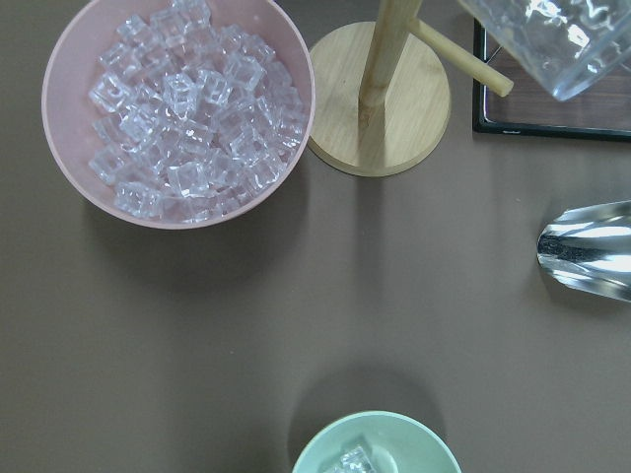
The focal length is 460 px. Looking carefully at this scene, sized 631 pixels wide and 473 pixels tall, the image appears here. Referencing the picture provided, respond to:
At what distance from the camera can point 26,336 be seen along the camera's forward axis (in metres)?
0.394

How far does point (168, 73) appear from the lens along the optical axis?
0.375 meters

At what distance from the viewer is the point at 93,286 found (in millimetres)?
402

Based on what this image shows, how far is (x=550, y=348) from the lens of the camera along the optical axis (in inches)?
16.03

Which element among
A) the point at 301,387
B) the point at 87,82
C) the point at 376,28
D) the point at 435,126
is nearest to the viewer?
the point at 376,28

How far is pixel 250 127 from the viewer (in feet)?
1.200

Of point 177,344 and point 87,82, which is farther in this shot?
point 177,344

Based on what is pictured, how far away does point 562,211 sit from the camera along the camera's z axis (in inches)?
16.71

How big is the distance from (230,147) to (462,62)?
0.188 meters

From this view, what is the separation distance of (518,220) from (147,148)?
332 millimetres

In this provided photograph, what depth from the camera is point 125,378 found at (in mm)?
392

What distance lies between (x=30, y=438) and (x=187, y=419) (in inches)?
5.23

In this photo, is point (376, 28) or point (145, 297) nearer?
point (376, 28)

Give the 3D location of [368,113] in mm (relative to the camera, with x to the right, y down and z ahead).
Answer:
(48, -112, 422)

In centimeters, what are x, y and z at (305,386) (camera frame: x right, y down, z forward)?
(-1.0, 13.2, 39.7)

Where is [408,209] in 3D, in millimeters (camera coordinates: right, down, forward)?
(85, -24, 421)

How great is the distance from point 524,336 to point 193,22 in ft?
1.279

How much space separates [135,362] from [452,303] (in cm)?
28.3

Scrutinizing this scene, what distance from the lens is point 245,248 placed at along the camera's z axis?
1.351 ft

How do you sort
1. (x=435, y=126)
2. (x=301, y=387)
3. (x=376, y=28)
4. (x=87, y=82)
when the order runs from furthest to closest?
1. (x=435, y=126)
2. (x=301, y=387)
3. (x=87, y=82)
4. (x=376, y=28)

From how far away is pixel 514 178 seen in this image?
0.428 meters

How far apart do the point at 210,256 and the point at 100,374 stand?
0.137 metres
